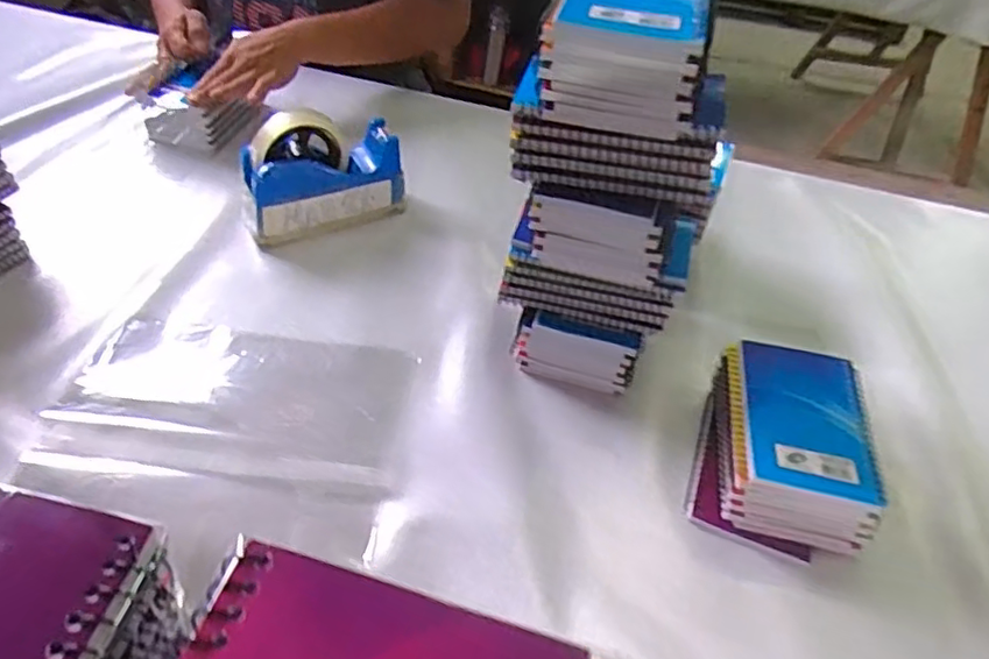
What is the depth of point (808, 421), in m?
0.488
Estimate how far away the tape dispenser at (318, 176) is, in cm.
69.0
